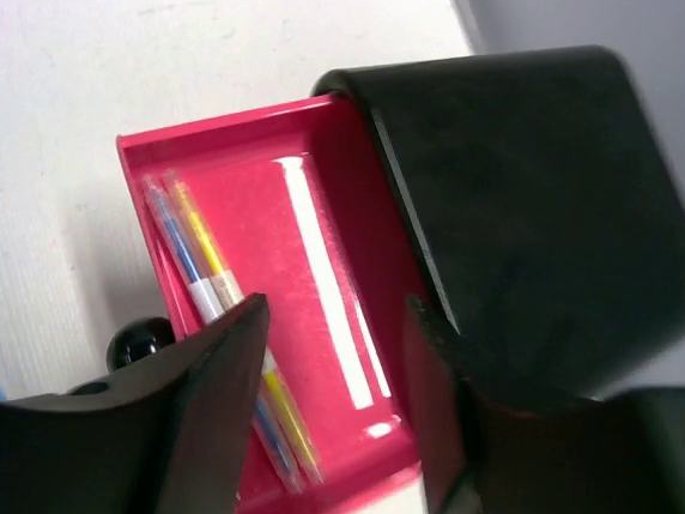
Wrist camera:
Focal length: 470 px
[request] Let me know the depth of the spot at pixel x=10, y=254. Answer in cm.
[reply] 29 cm
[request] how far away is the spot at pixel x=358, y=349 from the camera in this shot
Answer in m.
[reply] 0.23 m
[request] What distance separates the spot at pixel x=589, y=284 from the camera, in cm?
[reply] 22 cm
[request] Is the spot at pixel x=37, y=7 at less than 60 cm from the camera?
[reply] yes
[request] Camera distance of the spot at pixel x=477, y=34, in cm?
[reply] 51 cm
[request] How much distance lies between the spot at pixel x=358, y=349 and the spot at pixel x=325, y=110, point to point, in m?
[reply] 0.11 m
